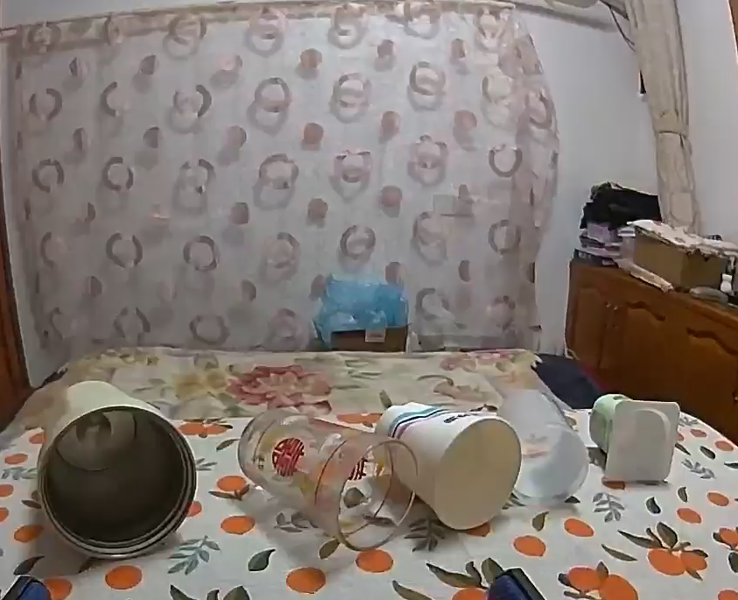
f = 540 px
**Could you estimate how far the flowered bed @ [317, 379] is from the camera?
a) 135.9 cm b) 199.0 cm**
a

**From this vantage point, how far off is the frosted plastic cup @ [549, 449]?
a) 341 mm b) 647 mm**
a

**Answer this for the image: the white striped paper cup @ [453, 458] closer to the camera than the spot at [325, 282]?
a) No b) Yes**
b

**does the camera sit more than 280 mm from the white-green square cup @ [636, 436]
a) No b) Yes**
b

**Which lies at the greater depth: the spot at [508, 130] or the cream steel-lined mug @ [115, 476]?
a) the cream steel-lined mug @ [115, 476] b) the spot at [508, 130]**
b

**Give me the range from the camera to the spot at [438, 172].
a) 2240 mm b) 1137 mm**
a

